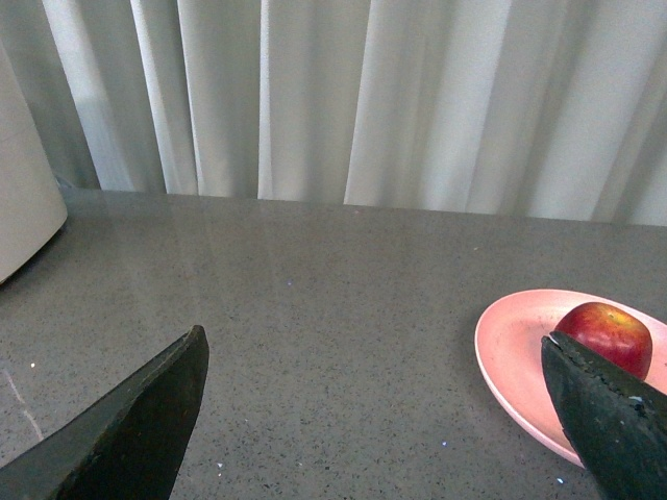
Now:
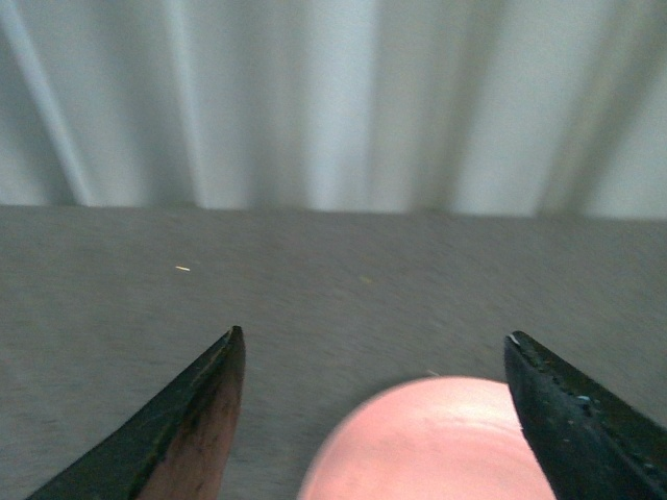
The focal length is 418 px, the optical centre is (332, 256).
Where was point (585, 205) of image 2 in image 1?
[629, 215]
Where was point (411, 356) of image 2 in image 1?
[518, 289]
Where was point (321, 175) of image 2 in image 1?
[438, 183]
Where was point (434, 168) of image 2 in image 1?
[519, 181]
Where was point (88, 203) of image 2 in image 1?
[265, 198]
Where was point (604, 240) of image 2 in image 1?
[649, 237]
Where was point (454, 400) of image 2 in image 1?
[555, 304]
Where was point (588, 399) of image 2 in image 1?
on the gripper
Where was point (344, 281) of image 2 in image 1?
[461, 249]
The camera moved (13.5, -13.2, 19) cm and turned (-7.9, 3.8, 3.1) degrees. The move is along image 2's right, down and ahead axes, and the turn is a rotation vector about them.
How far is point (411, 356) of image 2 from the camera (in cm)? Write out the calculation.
Same point in image 1: (518, 289)
Lens distortion: small
Without the rotation = (518, 289) rotated by (7.9, -3.8, -3.1) degrees = (486, 222)
Disparity in y = 222 - 356 = -134 px
Pixels from centre = 222 - 256 = -34 px
Depth = (focal length × move down - pixels from centre × move ahead) / disparity = (418 × (-13.2) - (-34) × 19) / (-134) = (-5517.6 - (-646)) / (-134) = -4871.6 / (-134) = 36.4 cm
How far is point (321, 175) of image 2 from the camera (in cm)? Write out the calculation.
Same point in image 1: (438, 183)
Lens distortion: small
Without the rotation = (438, 183) rotated by (7.9, -3.8, -3.1) degrees = (406, 118)
Disparity in x = 406 - 321 = 85 px
Pixels from centre = 406 - 332 = 74 px
Depth = (focal length × move right - pixels from centre × move ahead) / disparity = (418 × 13.5 - 74 × 19) / 85 = (5643 - 1406) / 85 = 4237 / 85 = 49.8 cm
